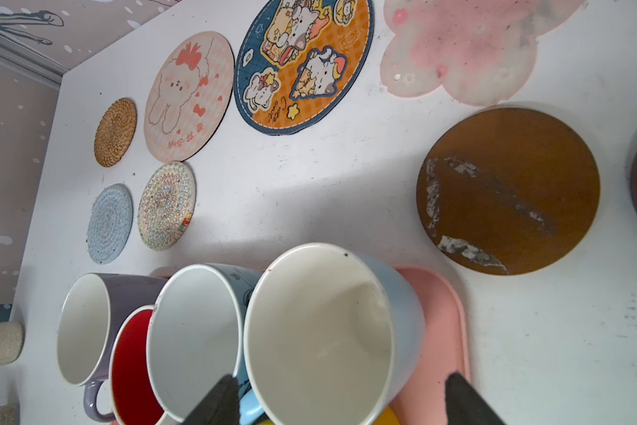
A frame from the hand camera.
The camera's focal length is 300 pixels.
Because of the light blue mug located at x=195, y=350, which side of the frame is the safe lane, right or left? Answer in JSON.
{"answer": "right"}
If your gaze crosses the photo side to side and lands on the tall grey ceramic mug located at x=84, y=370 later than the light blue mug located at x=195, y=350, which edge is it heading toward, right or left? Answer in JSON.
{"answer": "left"}
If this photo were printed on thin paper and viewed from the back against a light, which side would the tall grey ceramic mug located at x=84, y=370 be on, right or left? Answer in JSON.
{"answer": "right"}
